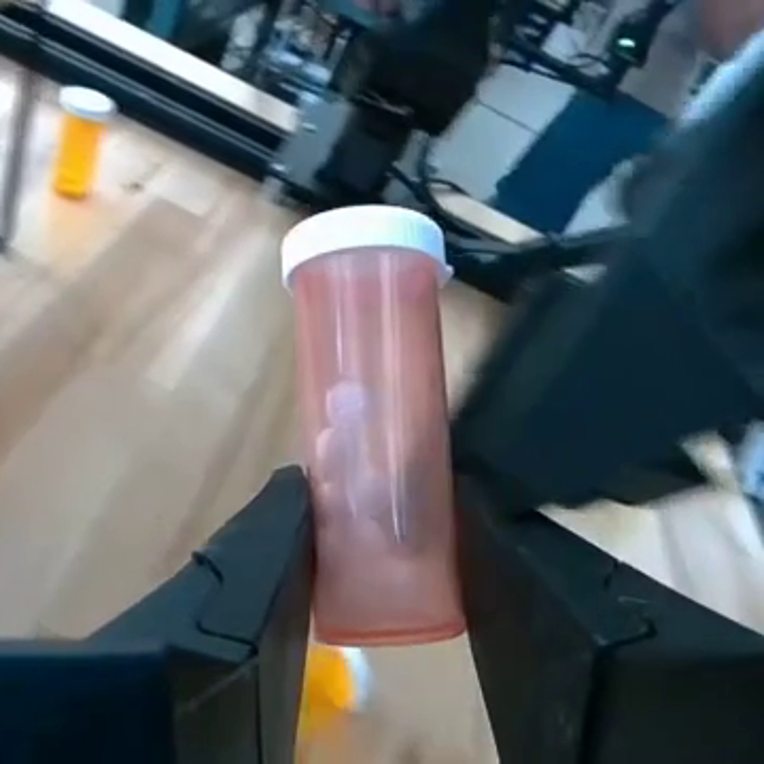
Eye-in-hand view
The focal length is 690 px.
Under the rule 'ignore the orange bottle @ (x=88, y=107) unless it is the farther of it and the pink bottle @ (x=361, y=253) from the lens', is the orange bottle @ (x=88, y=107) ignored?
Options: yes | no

no

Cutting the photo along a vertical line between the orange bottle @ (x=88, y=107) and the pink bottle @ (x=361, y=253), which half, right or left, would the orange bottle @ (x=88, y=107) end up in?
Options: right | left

left

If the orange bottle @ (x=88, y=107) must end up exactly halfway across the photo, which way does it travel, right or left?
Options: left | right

right

